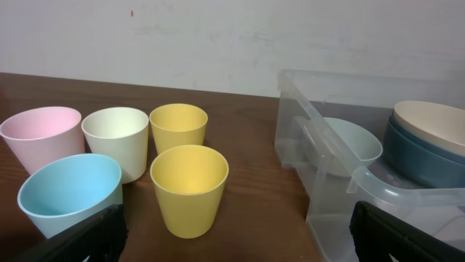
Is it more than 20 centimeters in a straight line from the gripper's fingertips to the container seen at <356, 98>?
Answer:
yes
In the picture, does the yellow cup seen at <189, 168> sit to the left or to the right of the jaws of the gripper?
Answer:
left
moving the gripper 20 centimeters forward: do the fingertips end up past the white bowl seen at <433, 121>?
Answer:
no
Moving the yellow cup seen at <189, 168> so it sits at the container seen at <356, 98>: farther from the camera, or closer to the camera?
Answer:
farther
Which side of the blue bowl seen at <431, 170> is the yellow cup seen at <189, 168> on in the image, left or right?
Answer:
left
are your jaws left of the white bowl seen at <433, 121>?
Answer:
yes
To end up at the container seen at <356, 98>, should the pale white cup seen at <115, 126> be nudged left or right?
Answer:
right
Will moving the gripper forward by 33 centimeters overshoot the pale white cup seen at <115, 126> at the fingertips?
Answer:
yes
